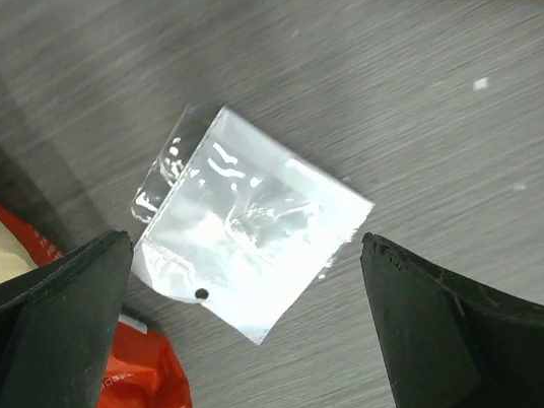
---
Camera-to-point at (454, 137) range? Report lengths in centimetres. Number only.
20.8

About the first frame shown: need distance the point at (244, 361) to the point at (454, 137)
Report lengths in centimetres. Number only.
17.9

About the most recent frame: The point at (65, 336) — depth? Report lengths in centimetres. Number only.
9.5

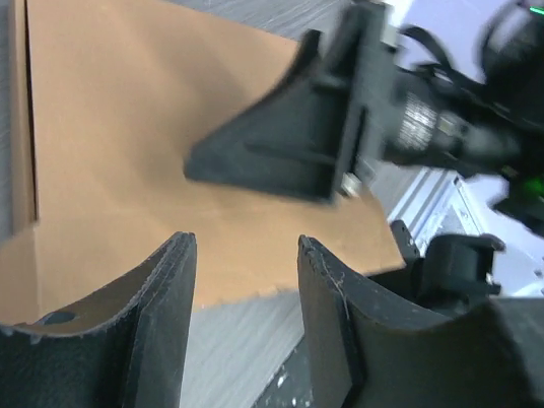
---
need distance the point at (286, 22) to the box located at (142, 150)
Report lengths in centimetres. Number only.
32.4

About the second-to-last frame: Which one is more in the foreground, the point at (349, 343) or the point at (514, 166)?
point at (514, 166)

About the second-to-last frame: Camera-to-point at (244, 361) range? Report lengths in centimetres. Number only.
25.1

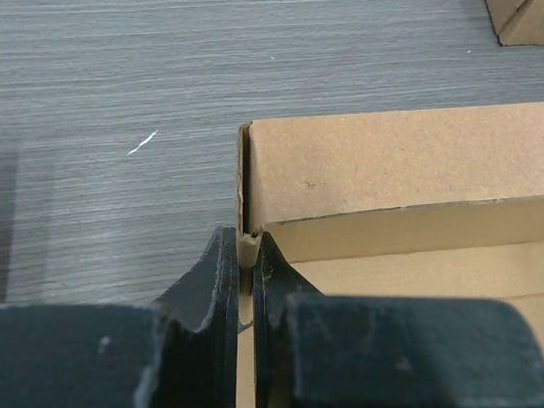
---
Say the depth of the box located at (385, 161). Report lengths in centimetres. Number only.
11.3

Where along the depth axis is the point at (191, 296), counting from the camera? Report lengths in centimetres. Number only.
8.5

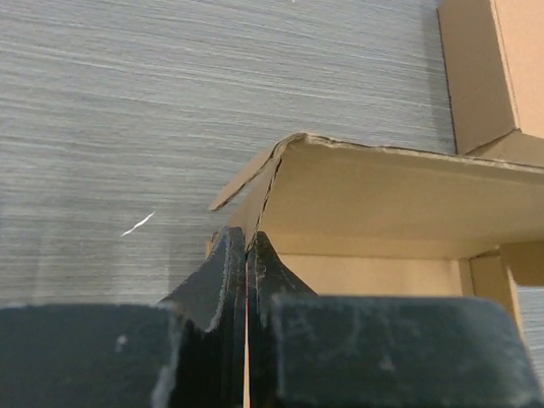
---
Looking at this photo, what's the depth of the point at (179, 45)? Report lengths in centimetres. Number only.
30.2

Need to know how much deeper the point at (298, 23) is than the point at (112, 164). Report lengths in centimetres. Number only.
9.3

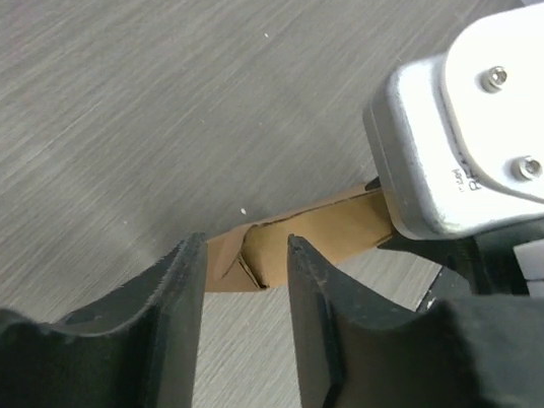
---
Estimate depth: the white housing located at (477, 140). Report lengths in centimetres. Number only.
8.2

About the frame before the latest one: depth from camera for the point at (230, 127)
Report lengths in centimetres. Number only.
29.6

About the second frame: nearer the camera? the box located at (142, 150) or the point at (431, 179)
box located at (142, 150)

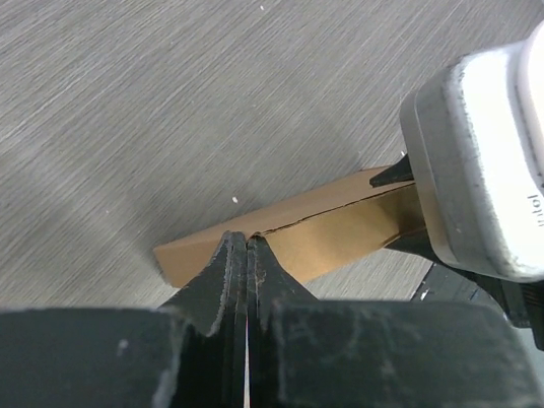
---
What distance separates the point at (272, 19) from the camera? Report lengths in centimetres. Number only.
34.9

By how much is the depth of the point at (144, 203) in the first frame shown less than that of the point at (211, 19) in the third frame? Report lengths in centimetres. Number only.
8.5

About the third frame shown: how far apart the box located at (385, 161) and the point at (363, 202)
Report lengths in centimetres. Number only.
1.4

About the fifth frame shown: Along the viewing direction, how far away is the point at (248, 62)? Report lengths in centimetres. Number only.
36.4

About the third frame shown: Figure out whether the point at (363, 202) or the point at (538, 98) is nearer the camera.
point at (363, 202)

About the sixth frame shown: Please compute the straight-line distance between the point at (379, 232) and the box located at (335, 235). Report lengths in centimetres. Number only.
2.9

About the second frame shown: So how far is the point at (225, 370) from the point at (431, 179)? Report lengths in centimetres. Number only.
46.5

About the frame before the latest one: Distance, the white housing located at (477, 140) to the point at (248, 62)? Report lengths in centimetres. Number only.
31.2

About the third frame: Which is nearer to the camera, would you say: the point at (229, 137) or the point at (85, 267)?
point at (85, 267)

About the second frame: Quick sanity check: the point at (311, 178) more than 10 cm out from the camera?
Yes

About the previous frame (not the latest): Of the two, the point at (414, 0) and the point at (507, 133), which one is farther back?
point at (414, 0)

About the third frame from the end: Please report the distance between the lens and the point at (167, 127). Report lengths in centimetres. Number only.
27.9

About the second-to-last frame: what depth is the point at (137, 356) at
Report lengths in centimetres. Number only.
6.0

